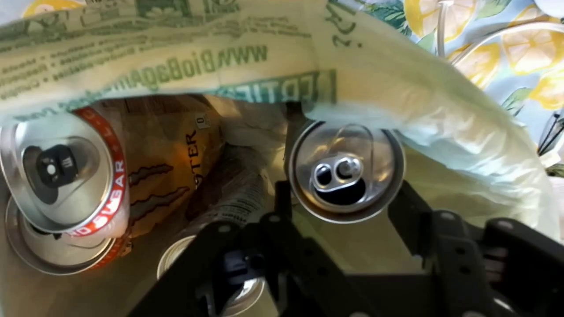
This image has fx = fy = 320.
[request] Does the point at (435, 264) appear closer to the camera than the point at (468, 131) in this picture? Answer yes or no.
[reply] Yes.
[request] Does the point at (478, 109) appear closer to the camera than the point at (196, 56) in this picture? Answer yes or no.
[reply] No.
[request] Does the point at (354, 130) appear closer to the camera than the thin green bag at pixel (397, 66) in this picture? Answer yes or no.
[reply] No.
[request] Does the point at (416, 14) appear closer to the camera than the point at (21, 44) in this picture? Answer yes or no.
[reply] No.
